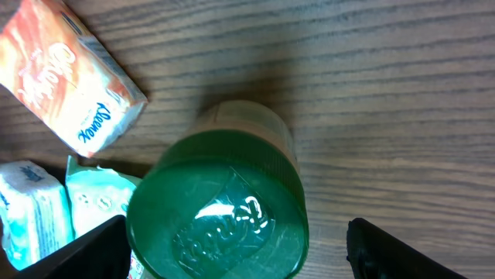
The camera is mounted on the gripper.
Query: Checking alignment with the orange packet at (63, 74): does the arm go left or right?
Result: left
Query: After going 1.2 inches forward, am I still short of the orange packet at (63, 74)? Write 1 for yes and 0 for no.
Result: 1
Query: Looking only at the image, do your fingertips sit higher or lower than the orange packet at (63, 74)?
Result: lower
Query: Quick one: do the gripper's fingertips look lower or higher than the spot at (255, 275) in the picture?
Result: higher
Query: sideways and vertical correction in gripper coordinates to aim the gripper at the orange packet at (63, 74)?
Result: left by 3.7 inches, up by 1.9 inches
